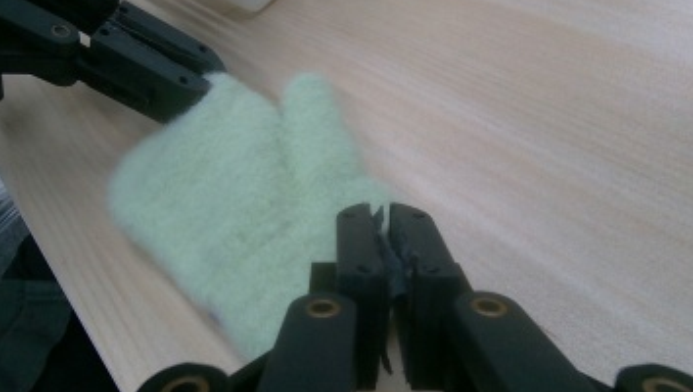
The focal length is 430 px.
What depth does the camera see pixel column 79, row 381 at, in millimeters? 228
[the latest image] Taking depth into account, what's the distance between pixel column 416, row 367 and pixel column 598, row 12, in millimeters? 144
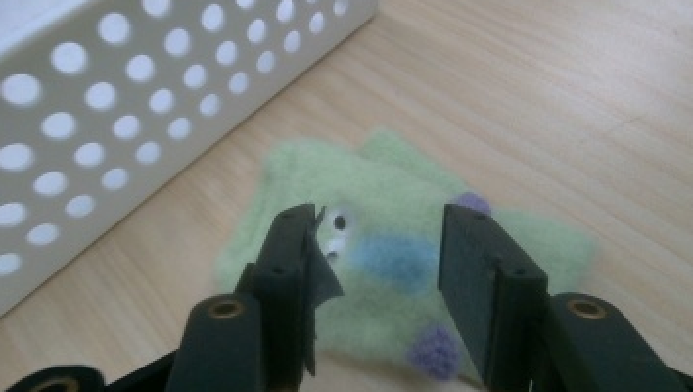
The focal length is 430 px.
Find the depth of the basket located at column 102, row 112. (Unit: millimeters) 136
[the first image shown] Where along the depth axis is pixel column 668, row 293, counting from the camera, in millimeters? 101
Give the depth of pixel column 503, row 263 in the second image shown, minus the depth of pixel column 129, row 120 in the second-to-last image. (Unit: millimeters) -118
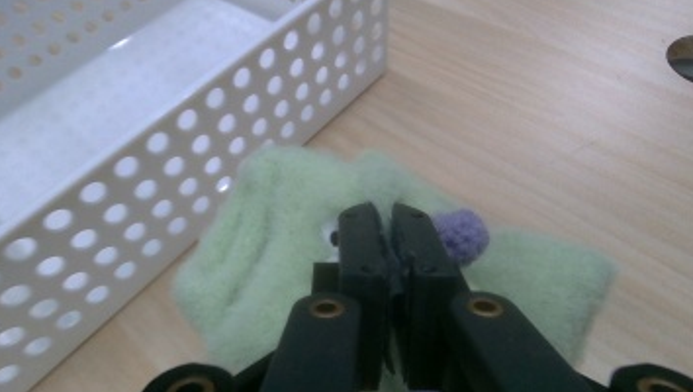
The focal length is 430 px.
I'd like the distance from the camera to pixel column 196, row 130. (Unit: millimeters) 178
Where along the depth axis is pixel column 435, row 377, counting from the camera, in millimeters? 77
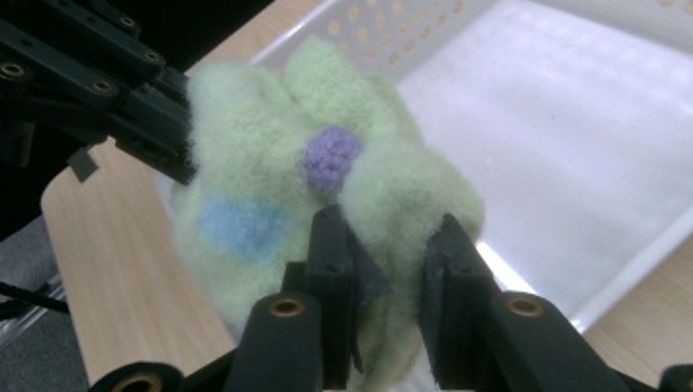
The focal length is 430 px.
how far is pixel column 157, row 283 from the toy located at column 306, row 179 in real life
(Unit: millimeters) 243
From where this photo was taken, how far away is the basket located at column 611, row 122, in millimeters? 242
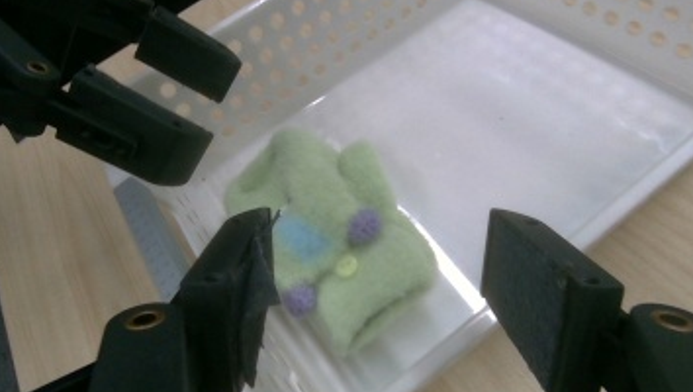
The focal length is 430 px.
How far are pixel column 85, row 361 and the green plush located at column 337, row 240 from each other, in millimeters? 171
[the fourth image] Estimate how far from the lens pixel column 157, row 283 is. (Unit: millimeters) 292
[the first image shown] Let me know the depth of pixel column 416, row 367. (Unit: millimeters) 71
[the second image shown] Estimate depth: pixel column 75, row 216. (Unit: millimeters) 152
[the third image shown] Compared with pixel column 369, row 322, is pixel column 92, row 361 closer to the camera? No.
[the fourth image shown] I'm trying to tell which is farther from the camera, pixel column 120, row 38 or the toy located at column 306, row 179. pixel column 120, row 38
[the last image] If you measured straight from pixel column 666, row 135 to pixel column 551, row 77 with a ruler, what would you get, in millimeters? 73
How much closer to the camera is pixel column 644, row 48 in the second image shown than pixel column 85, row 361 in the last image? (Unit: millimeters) 38
